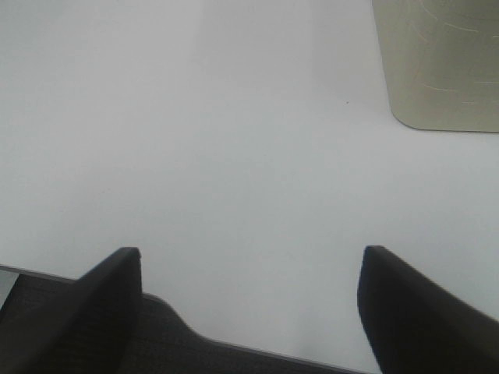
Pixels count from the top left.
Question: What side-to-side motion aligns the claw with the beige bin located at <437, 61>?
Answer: Right by 0.169 meters

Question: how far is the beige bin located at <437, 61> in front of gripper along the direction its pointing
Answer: About 0.251 meters

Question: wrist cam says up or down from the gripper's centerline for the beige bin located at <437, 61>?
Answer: Up

